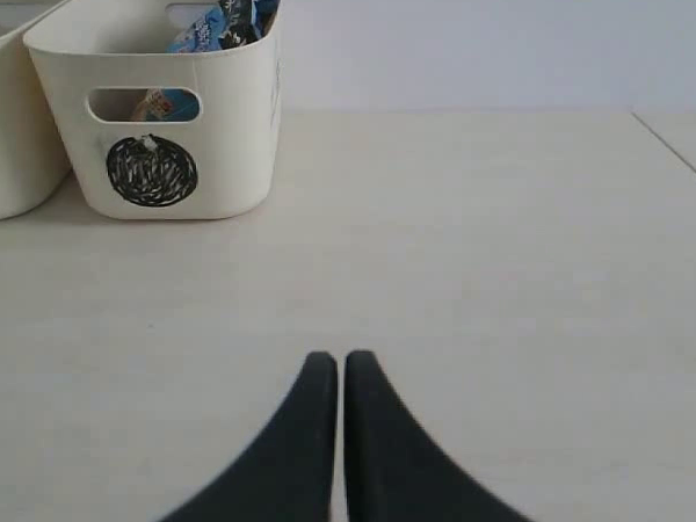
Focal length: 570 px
the point at (x=65, y=225) depth value ... 0.47m.
depth to the point at (x=693, y=11) ... 0.60m.
the point at (x=644, y=156) camera range ... 0.58m.
Distance (the point at (x=644, y=156), the point at (x=327, y=5)) ... 0.36m.
the point at (x=327, y=5) z-depth ... 0.59m.
sensor-to-point at (x=559, y=38) distance ... 0.62m.
depth of the point at (x=430, y=117) ... 0.65m.
